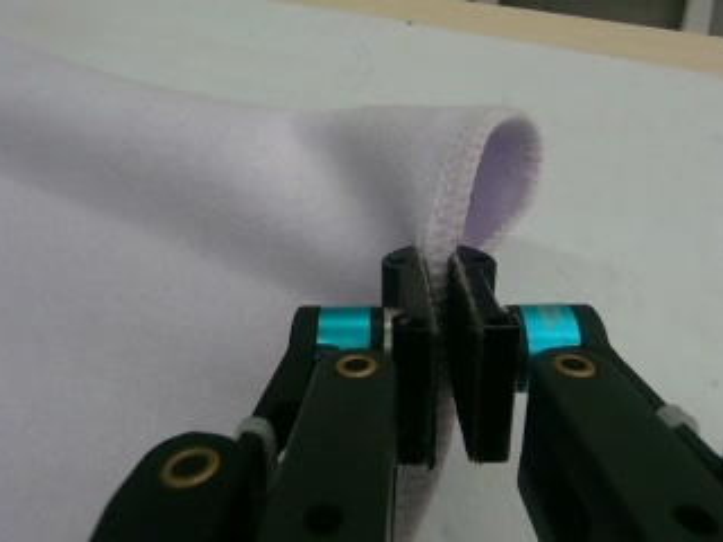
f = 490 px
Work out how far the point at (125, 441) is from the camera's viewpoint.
Roughly 5.9 in
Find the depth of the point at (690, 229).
Roughly 6.9 in
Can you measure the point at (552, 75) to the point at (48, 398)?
Roughly 9.9 in
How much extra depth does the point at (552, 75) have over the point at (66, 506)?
Roughly 3.8 in
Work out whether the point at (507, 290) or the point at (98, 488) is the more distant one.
The point at (507, 290)
